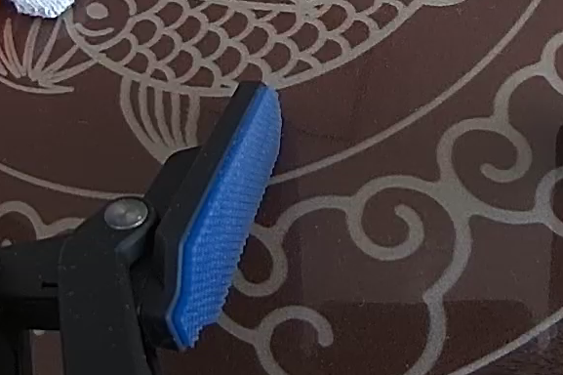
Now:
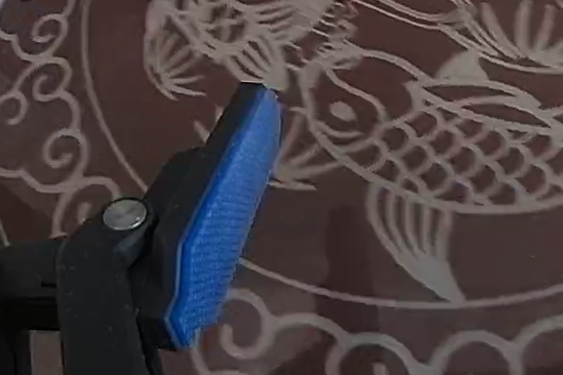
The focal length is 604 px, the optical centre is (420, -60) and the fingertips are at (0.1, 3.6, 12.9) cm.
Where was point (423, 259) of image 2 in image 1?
[174, 147]
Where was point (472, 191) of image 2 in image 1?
[218, 74]
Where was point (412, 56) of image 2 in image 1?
out of view
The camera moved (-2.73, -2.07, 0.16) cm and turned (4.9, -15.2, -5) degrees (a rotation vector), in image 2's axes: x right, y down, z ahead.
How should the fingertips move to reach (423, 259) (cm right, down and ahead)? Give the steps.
Same point in image 1: (174, 147)
Lens distortion: too large to triangulate
Depth: about 13.0 cm
Right of the camera: about 0.1 cm
Down from the camera: about 7.6 cm
Offset = (right, down, depth) - fingertips = (0.1, 7.6, 13.0) - (0.1, 3.6, 12.9) = (0.0, 4.0, 0.1) cm
Between the fingers? no
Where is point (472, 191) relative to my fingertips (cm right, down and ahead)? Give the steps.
Same point in image 1: (218, 74)
Lens distortion: too large to triangulate
Depth: about 14.0 cm
Right of the camera: about 1.3 cm
Down from the camera: about 6.2 cm
Offset = (right, down, depth) - fingertips = (1.3, 6.2, 14.0) - (0.1, 3.6, 12.9) = (1.2, 2.6, 1.1) cm
Between the fingers? no
